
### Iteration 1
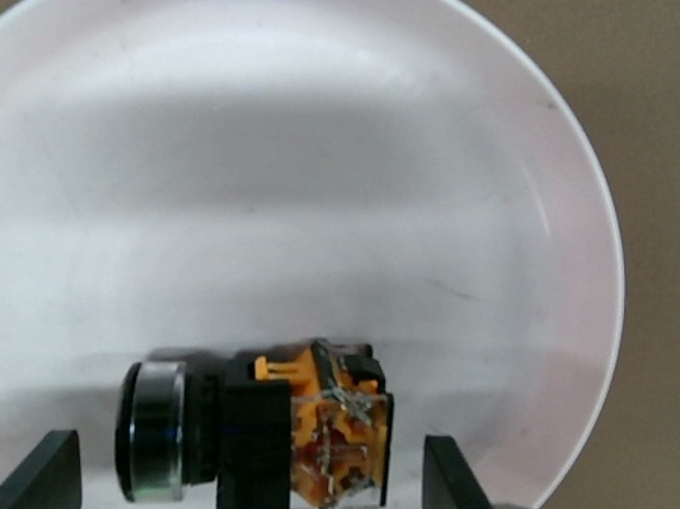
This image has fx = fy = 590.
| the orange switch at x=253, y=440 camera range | 5.5 in. |
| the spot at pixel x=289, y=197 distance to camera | 5.9 in. |

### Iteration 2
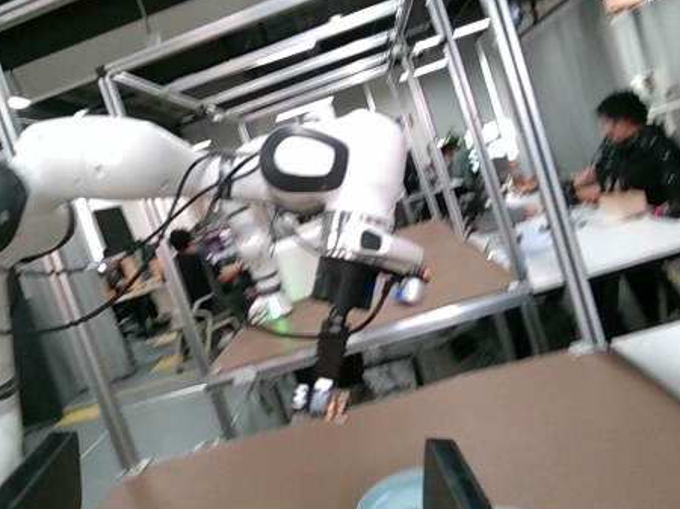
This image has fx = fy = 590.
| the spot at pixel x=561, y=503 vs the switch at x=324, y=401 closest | The switch at x=324, y=401. |
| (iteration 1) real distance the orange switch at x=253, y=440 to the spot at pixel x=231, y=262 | 1.8 in. |
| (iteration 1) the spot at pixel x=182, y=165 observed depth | 5.7 in. |
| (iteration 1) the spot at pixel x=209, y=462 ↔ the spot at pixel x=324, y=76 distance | 3.9 in. |
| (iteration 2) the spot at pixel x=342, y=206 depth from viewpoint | 27.6 in. |
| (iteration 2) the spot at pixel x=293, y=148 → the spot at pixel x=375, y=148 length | 4.1 in. |
